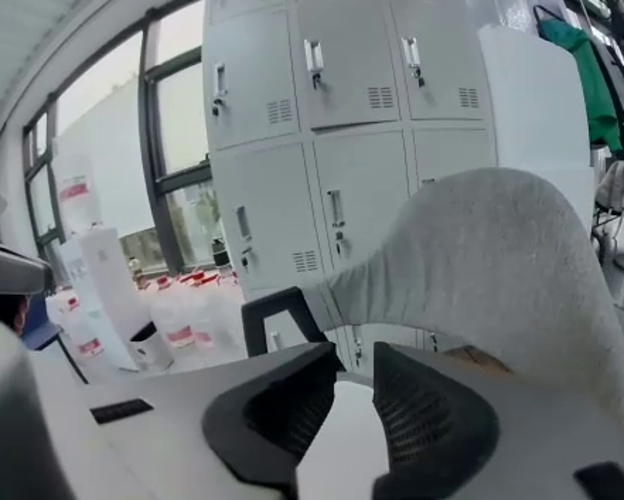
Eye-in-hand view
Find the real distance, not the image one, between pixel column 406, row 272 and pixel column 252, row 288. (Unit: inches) 21.5in
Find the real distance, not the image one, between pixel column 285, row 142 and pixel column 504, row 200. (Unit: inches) 22.2in
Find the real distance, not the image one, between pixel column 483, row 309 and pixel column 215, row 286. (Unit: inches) 40.8in
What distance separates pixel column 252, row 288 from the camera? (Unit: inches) 29.3in
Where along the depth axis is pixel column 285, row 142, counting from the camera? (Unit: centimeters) 58.8cm
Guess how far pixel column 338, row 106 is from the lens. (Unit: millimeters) 536mm
